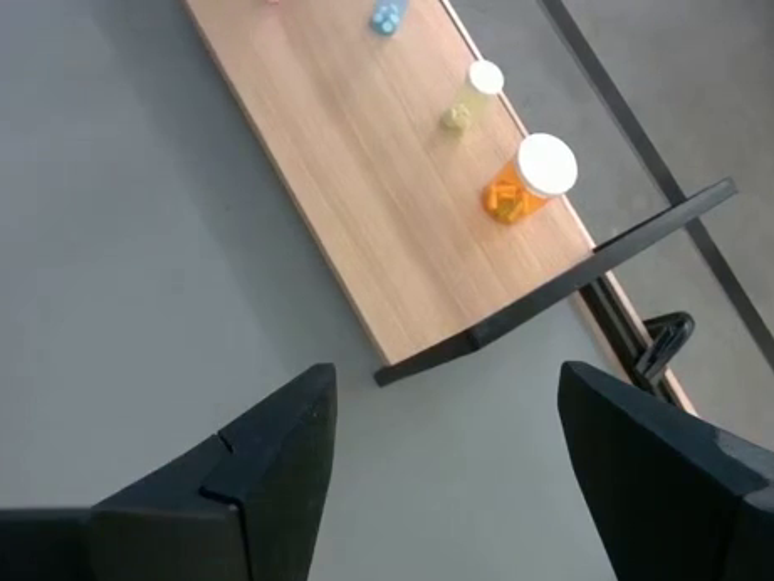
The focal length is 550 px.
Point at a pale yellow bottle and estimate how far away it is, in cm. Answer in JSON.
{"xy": [482, 86], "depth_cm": 37.4}
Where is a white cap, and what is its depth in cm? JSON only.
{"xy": [544, 157], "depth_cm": 37.1}
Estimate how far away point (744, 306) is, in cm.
158.7
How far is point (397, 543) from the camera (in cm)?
38.5
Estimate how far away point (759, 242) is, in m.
1.68
